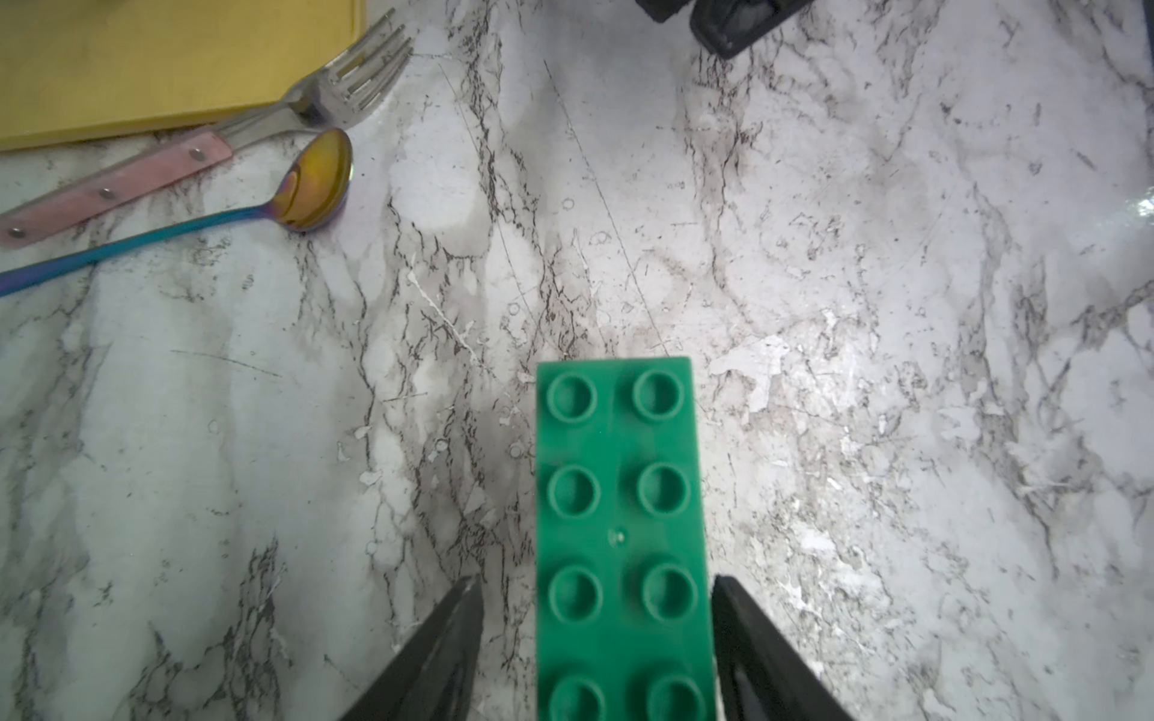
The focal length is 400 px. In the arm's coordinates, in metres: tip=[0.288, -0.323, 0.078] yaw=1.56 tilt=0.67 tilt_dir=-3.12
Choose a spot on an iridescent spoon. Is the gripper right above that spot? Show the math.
Iridescent spoon: at (316, 182)
Spot straight below the gripper: (590, 595)
Error right in the image ~ -0.117 m
Error up in the image ~ 0.137 m
Image right, in the arm's axes = (cos(yaw), sin(yaw)) = (cos(1.56), sin(1.56)) = (0.011, 1.000)
Image up, in the arm's axes = (-sin(yaw), cos(yaw)) = (-1.000, 0.011)
Move = error right * image right + error up * image up = -0.117 * (0.011, 1.000) + 0.137 * (-1.000, 0.011) = (-0.138, -0.115) m
Goal = tip + move = (0.288, -0.323) + (-0.138, -0.115) = (0.150, -0.438) m
Length of the move = sqrt((-0.138)**2 + (-0.115)**2) = 0.180 m
Lined up (within 0.02 m)? 0.180 >= 0.02, so no
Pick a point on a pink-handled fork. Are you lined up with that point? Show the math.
Pink-handled fork: at (188, 153)
Spot straight below the gripper: (590, 595)
Error right in the image ~ -0.184 m
Error up in the image ~ 0.157 m
Image right, in the arm's axes = (cos(yaw), sin(yaw)) = (cos(1.56), sin(1.56)) = (0.011, 1.000)
Image up, in the arm's axes = (-sin(yaw), cos(yaw)) = (-1.000, 0.011)
Move = error right * image right + error up * image up = -0.184 * (0.011, 1.000) + 0.157 * (-1.000, 0.011) = (-0.159, -0.182) m
Goal = tip + move = (0.288, -0.323) + (-0.159, -0.182) = (0.129, -0.505) m
Length of the move = sqrt((-0.159)**2 + (-0.182)**2) = 0.242 m
Lined up (within 0.02 m)? 0.242 >= 0.02, so no
